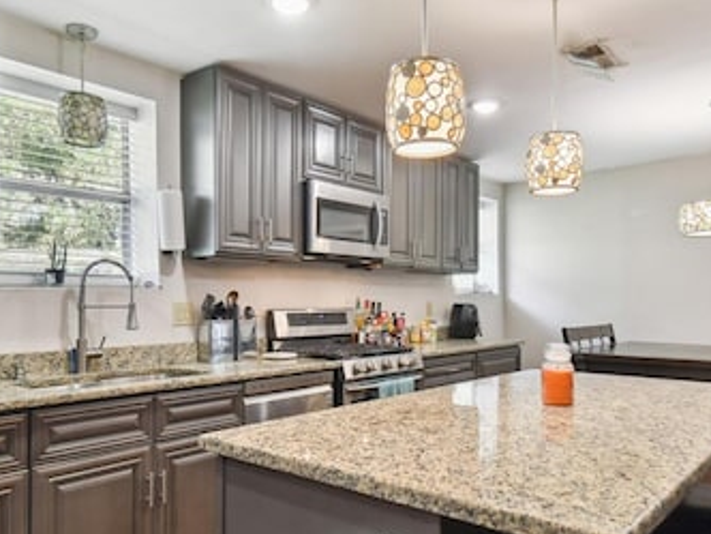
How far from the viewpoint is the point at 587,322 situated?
531 centimetres

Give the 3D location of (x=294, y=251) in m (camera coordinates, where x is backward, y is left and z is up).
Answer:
(-3.40, 0.34, 0.07)

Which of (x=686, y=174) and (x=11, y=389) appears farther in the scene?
(x=686, y=174)

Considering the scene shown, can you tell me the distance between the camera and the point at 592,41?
2800 millimetres

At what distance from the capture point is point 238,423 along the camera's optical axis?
8.47ft

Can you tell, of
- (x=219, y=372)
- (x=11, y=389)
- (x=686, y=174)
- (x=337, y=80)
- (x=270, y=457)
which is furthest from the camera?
(x=686, y=174)

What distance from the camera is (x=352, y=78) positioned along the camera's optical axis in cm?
325

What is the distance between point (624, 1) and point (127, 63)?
87.5 inches

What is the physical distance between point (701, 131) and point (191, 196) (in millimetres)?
3430

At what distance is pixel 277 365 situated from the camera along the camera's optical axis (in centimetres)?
288

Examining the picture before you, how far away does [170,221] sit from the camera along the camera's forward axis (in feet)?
9.71

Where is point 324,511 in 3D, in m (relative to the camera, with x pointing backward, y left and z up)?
(-1.12, 0.06, -0.47)

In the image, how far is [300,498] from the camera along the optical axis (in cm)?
117

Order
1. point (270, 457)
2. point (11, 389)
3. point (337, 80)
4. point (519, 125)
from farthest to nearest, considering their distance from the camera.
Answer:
point (519, 125) > point (337, 80) > point (11, 389) > point (270, 457)

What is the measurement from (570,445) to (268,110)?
2559mm

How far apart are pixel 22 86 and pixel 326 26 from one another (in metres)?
1.34

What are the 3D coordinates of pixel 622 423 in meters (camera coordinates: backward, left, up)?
(-1.48, -0.67, -0.40)

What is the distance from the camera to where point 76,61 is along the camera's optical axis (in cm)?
281

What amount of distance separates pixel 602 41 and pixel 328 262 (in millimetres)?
1906

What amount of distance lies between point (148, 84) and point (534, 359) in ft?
13.7

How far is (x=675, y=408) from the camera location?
169 cm

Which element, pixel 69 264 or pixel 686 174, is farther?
pixel 686 174

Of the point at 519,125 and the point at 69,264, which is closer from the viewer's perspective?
the point at 69,264
